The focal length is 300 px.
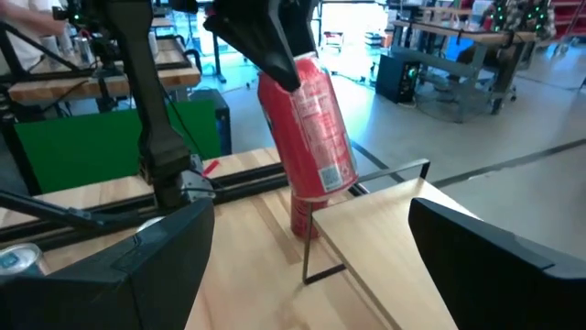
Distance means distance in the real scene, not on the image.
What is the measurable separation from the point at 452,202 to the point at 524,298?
1.296 feet

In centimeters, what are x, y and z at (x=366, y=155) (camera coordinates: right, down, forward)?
(62.3, -6.4, 247.9)

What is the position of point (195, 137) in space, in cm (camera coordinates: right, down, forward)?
(-50.2, -13.6, 156.4)

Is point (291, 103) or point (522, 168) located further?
point (522, 168)

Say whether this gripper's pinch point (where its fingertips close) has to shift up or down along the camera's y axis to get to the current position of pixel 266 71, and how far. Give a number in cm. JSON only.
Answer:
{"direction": "up", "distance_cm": 8.9}

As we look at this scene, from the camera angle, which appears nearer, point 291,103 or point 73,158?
point 291,103

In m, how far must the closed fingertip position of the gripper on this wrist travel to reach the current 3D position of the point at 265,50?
0.156

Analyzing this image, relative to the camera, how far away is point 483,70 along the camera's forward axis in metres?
3.112

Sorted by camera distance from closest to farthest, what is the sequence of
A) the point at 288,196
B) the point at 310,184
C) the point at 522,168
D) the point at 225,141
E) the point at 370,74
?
the point at 310,184, the point at 288,196, the point at 225,141, the point at 522,168, the point at 370,74

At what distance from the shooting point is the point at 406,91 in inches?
134.99

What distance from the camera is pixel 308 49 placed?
279mm

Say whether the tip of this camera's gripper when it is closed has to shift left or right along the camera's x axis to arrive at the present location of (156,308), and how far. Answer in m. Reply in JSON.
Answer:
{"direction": "left", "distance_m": 0.042}

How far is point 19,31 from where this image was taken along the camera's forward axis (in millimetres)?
1351

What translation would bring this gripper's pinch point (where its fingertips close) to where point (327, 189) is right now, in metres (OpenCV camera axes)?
(0.020, 0.004, 0.145)

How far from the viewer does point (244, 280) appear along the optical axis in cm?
47.2

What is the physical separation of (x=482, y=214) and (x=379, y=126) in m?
1.318

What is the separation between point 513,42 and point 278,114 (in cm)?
343.3

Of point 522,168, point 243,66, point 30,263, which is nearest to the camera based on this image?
point 30,263

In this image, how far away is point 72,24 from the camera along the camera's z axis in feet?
4.638

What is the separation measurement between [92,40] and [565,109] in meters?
4.537

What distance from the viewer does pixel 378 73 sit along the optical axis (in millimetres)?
3626

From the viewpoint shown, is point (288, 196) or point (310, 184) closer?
point (310, 184)

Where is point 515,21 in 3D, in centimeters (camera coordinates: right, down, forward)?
(211.3, -133.0, 278.1)

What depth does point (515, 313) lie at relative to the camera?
2.55 inches

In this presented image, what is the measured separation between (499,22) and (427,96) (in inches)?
37.58

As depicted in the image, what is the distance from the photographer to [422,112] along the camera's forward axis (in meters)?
3.278

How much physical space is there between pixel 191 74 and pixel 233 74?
9.722ft
